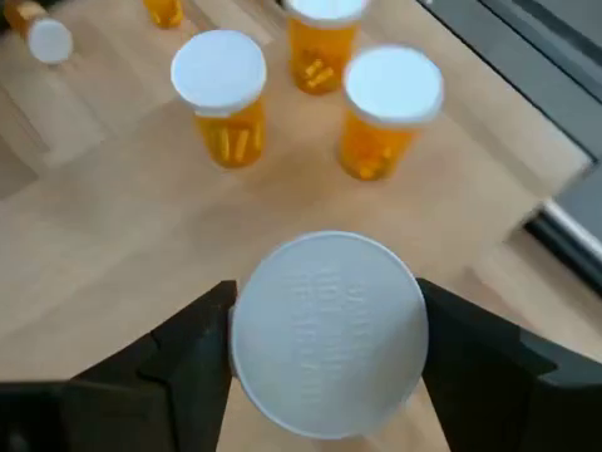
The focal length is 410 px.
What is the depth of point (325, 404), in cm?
8.7
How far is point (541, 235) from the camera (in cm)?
38.1
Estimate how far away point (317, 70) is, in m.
0.249
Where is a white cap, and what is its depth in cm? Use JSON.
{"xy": [329, 324], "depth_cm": 9.1}
